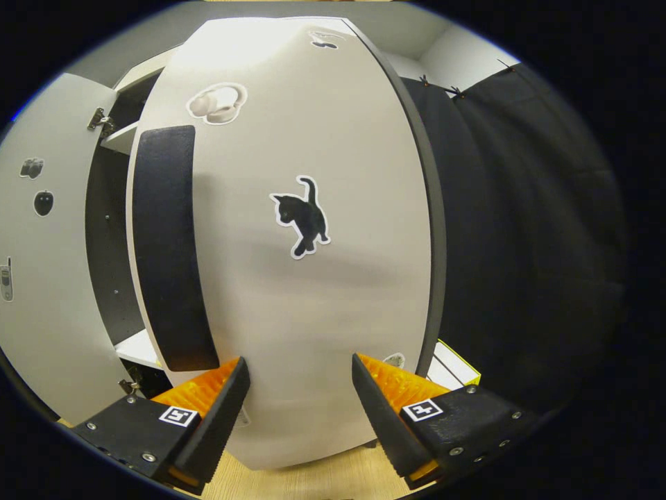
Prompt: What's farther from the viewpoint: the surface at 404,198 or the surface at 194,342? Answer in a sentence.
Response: Between the surface at 404,198 and the surface at 194,342, the more distant from the lens is the surface at 404,198.

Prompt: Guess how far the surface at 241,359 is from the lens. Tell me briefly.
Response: The camera is separated from the surface at 241,359 by 0.137m.

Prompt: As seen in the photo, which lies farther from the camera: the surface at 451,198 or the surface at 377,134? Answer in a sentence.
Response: Between the surface at 451,198 and the surface at 377,134, the object deeper in the scene is the surface at 451,198.

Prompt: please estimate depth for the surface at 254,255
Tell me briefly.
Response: The surface at 254,255 appears at a camera distance of 0.138m.

